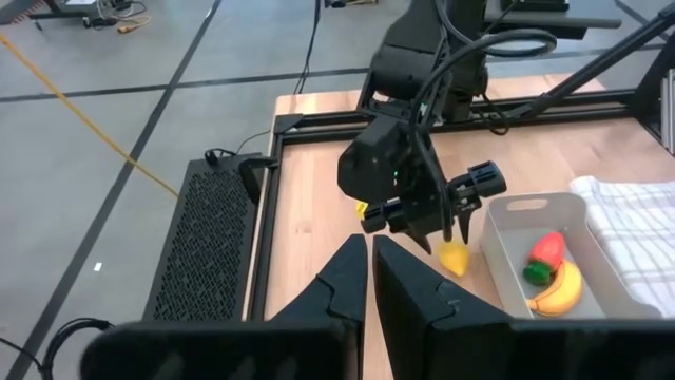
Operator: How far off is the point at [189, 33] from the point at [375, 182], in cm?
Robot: 347.7 centimeters
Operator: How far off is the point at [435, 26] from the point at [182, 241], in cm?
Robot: 80.1 centimeters
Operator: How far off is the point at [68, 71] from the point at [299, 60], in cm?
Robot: 196.6 centimeters
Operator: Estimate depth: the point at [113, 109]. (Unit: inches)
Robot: 95.4 inches
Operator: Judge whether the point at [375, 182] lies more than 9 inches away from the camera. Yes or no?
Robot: yes
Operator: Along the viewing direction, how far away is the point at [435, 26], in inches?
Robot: 13.1 inches
